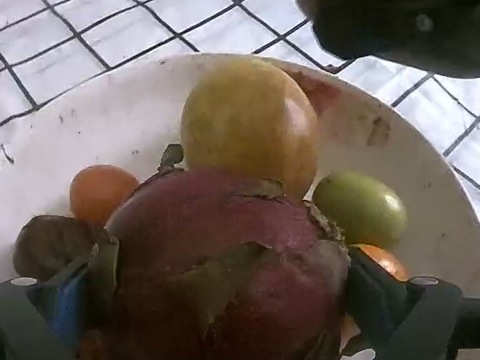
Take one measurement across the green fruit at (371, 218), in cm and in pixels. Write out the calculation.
True span ≈ 3.8 cm
Endpoints: (328, 175), (395, 243)
Span in the image = √((395 − 328)² + (243 − 175)²) = 95 px
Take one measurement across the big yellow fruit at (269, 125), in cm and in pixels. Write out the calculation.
True span ≈ 5.2 cm
Endpoints: (186, 101), (318, 140)
Span in the image = √((318 − 186)² + (140 − 101)²) = 138 px
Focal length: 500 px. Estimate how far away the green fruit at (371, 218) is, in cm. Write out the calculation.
Distance = focal length × true span / span in the image = 500 × 3.8 / 95 = 20.0 cm
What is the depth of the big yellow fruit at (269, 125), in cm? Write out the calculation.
Distance = focal length × true span / span in the image = 500 × 5.2 / 138 = 18.8 cm
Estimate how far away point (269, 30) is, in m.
0.293
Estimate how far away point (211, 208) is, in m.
0.118
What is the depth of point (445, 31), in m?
0.105
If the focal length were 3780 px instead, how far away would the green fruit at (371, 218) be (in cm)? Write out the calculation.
Distance = focal length × true span / span in the image = 3780 × 3.8 / 95 = 151.2 cm
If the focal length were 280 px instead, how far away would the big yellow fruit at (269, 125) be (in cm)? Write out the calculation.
Distance = focal length × true span / span in the image = 280 × 5.2 / 138 = 10.6 cm
